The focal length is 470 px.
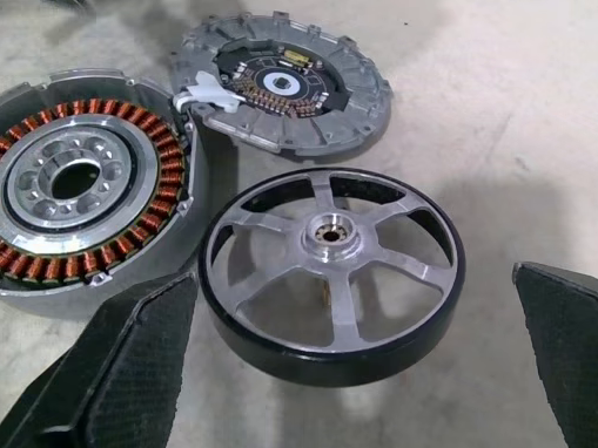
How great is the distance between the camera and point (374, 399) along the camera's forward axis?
141mm

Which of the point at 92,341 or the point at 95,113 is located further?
the point at 95,113

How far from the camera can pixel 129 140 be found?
16.2 cm

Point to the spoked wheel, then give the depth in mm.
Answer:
(334, 275), 128 mm

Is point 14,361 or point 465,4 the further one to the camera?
point 465,4

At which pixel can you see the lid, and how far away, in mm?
[287,80], 190 mm

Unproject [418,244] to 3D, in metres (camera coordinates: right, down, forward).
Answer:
(0.043, 0.007, 0.163)

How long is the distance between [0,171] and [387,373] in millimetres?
138

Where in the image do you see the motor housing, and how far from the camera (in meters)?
[69,185], 0.163 meters

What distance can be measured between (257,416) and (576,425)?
9.3 centimetres

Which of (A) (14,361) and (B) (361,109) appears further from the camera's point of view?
(B) (361,109)

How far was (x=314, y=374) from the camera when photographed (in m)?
0.11

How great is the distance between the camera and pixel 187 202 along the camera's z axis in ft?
0.47

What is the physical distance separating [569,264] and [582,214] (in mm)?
25

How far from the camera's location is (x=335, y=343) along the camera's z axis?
0.370ft

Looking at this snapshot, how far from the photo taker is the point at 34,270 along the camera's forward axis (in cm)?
13.8

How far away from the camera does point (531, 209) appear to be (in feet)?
0.58

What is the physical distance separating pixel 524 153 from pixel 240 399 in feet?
0.49

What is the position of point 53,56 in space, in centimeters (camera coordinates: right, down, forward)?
(-11.5, -7.9, 22.4)

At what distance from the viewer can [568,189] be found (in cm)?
18.1
